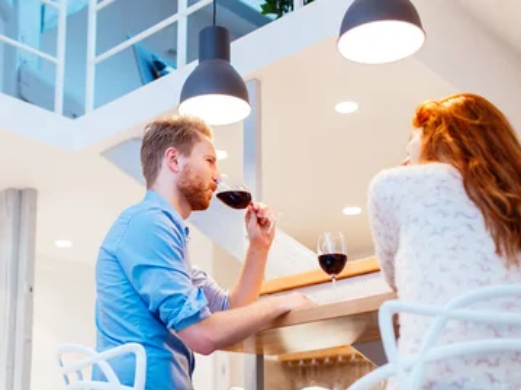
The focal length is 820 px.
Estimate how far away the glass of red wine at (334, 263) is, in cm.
183.2
